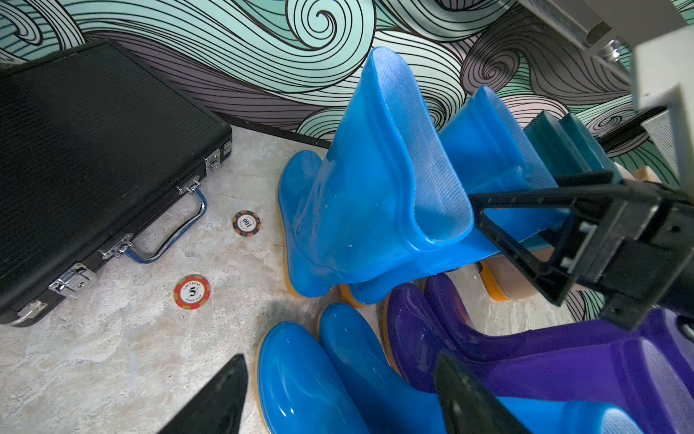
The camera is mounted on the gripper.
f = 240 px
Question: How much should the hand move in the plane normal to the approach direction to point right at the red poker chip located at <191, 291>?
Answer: Left 7.5 in / down 4.9 in

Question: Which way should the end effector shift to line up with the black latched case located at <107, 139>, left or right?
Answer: Left

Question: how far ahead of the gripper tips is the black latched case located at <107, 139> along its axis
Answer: 9.2 in

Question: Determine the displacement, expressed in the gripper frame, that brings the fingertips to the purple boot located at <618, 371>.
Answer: Right 8.0 in / down 3.3 in / forward 2.0 in

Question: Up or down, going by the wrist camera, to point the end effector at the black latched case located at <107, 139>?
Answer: Up

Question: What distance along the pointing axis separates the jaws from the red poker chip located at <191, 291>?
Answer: 6.9 in

